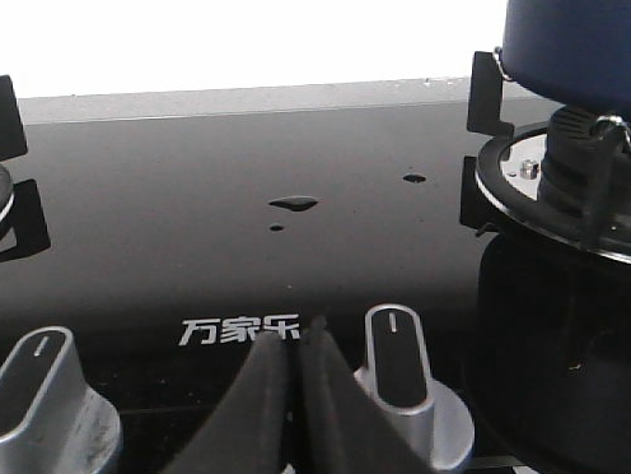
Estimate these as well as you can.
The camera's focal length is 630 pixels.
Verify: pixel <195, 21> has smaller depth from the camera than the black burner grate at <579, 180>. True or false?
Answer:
False
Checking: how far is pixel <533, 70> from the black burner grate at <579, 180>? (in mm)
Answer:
57
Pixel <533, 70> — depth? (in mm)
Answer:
287
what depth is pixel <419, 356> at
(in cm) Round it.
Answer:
17
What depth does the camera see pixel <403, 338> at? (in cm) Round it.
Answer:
18
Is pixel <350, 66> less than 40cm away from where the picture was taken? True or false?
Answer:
False
